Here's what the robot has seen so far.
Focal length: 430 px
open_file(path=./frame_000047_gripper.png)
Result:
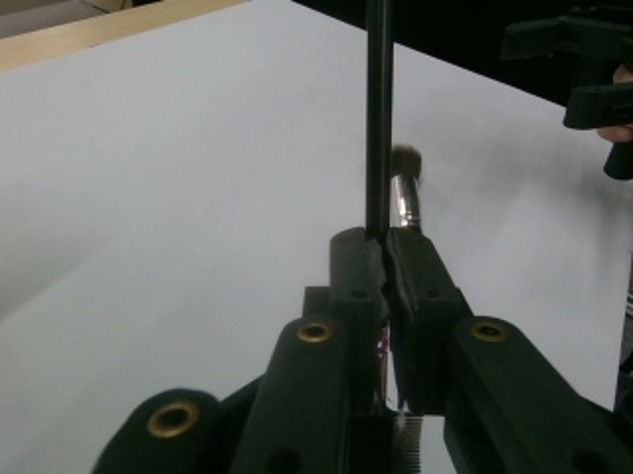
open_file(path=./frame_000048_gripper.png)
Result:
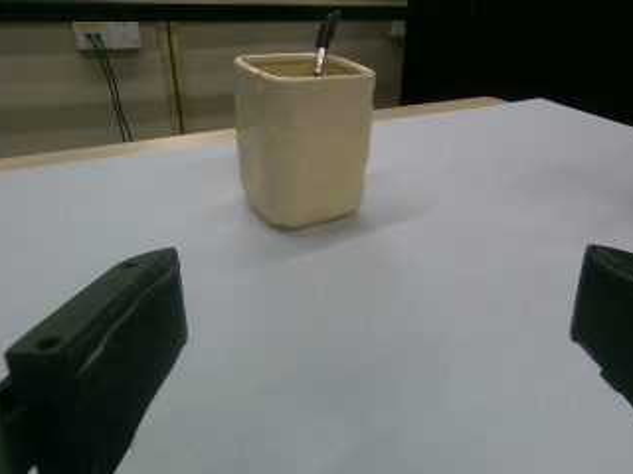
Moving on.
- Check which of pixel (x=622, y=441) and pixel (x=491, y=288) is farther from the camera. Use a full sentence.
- In terms of distance to the camera, between pixel (x=622, y=441) and pixel (x=491, y=288) the larger belongs to pixel (x=491, y=288).
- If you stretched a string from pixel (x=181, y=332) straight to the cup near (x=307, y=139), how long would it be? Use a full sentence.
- The cup near (x=307, y=139) lies at a distance from pixel (x=181, y=332) of about 8.1 in.
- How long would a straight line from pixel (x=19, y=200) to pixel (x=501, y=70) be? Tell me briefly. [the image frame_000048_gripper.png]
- The distance separating pixel (x=19, y=200) and pixel (x=501, y=70) is roughly 54.9 in.
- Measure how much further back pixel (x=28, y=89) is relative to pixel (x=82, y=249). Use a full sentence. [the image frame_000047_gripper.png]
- Along the optical axis, pixel (x=28, y=89) is offset behind pixel (x=82, y=249) by 4.1 in.
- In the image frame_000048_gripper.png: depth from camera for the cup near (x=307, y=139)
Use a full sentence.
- From the lens, the cup near (x=307, y=139) is about 10.9 in away.
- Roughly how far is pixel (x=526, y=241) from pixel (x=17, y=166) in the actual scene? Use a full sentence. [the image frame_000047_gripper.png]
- Measured point to point, pixel (x=526, y=241) and pixel (x=17, y=166) are 13.9 in apart.
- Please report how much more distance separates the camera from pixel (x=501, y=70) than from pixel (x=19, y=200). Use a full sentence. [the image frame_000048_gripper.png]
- The additional distance from the camera to pixel (x=501, y=70), beyond pixel (x=19, y=200), is 39.5 in.
